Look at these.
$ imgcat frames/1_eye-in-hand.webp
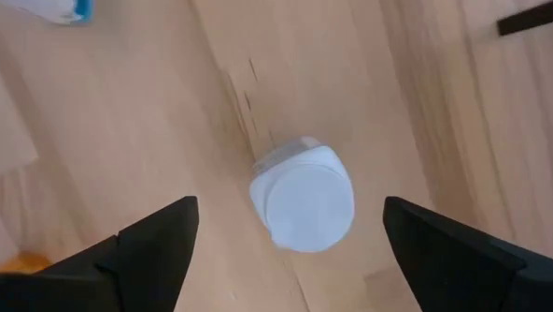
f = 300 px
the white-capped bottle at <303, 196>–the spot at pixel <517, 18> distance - 201 mm.
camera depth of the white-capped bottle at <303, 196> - 131 mm.
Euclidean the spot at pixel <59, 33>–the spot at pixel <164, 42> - 68 mm.
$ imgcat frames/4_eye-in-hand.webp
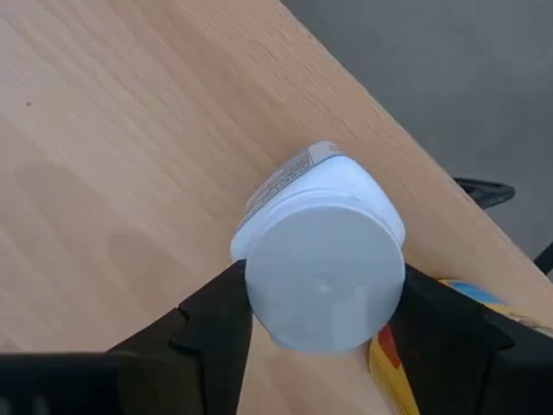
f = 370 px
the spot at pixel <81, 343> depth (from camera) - 177 mm.
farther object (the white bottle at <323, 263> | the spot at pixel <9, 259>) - The spot at pixel <9, 259>.
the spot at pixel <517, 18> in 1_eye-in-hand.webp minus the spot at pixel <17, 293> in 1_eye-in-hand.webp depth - 171 mm.
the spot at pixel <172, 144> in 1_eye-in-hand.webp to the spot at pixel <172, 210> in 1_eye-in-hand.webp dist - 127 mm.
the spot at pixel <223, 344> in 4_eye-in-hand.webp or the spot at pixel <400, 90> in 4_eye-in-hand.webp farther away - The spot at pixel <400, 90> in 4_eye-in-hand.webp.
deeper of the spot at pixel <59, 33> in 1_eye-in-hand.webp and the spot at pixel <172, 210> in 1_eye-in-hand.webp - The spot at pixel <59, 33> in 1_eye-in-hand.webp.
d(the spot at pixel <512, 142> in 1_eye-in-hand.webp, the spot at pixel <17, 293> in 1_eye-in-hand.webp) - 276 mm.
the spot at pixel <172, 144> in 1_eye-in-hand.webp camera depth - 208 mm.
